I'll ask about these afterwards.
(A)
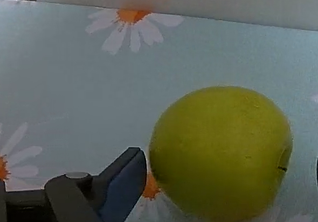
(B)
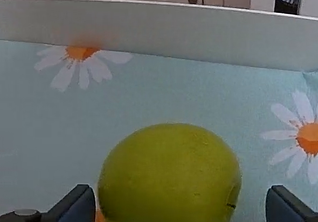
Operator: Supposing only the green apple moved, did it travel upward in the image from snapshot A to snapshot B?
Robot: No
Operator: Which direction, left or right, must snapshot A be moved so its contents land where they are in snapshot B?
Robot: Left
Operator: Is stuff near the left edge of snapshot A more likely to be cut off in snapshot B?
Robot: Yes
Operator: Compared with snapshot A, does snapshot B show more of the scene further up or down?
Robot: Up
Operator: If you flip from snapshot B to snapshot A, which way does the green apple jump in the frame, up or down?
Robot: Up
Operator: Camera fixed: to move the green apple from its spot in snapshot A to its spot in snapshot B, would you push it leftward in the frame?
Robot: Yes
